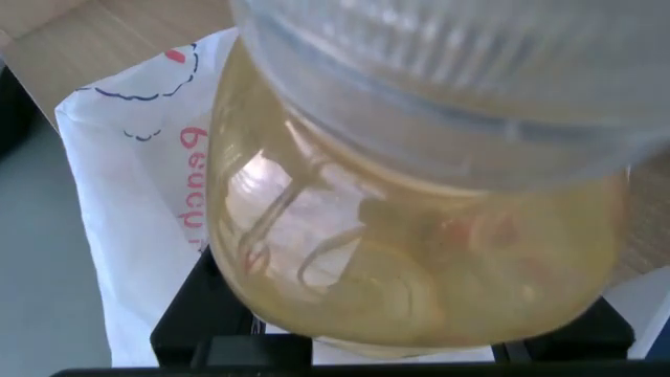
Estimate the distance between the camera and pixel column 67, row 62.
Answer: The z-distance from the camera to pixel column 67, row 62 is 39.6 centimetres.
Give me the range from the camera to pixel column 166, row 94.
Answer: Pixel column 166, row 94 sits 18.6 centimetres from the camera.
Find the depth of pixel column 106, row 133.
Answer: Seen from the camera, pixel column 106, row 133 lies at a depth of 16.9 centimetres.
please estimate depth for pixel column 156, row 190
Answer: The camera's distance to pixel column 156, row 190 comes out to 18.3 centimetres.
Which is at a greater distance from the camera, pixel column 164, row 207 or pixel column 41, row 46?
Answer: Of pixel column 164, row 207 and pixel column 41, row 46, the one with the larger depth is pixel column 41, row 46.
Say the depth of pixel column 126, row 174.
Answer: The distance from the camera to pixel column 126, row 174 is 16.9 centimetres.
